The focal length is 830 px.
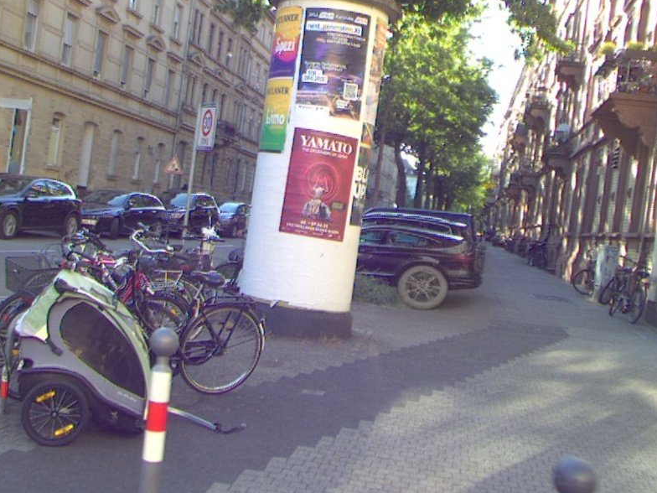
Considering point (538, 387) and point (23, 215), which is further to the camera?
point (23, 215)

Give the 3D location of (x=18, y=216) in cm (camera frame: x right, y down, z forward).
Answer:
(-734, -68, 1917)

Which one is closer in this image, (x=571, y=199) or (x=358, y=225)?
(x=358, y=225)

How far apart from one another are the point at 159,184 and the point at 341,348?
36096 mm

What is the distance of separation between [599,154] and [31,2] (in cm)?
2031

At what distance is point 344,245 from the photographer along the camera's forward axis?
9950 mm

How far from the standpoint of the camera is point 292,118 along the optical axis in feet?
32.0

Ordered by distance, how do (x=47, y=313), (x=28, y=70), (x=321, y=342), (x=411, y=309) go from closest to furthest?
1. (x=47, y=313)
2. (x=321, y=342)
3. (x=411, y=309)
4. (x=28, y=70)

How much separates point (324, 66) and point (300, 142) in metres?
0.90

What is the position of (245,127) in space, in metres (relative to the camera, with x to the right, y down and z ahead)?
(-6.04, -8.20, 58.92)

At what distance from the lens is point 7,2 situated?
90.6 ft

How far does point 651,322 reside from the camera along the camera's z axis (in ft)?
52.3

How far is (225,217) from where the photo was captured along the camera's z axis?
33.6 metres

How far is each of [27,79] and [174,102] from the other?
51.4ft

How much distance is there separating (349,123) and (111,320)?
212 inches

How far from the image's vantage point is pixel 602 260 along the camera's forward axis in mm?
20577

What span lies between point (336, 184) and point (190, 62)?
3761cm

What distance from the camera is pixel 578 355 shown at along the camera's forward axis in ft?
36.1

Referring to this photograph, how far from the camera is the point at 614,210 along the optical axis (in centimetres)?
2259

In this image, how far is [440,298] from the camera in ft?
46.4

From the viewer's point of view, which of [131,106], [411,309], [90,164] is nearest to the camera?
[411,309]

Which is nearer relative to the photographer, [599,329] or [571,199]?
[599,329]

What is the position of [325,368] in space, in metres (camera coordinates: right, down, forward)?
(-0.04, 1.16, 8.28)
